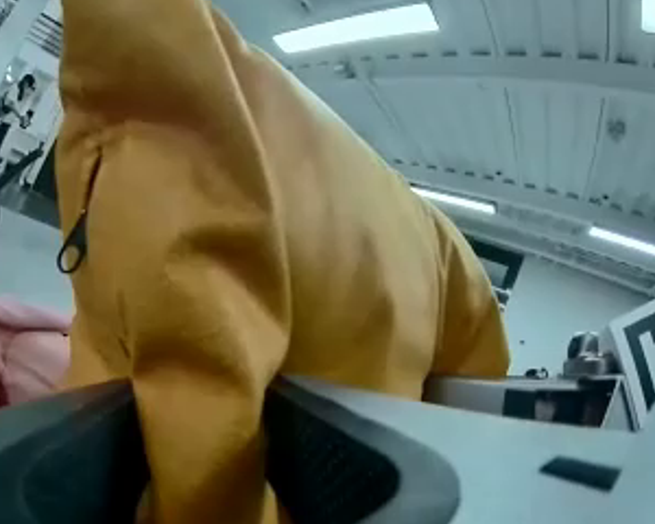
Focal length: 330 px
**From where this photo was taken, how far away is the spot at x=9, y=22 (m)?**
about 1.382 metres

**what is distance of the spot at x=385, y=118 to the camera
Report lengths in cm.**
about 354.3 centimetres

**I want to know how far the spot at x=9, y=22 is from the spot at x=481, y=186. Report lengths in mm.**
about 5127 millimetres

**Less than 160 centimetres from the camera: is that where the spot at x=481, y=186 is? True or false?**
false

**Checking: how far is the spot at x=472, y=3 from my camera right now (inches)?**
about 68.0 inches

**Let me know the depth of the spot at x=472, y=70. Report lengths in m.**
about 2.160 metres

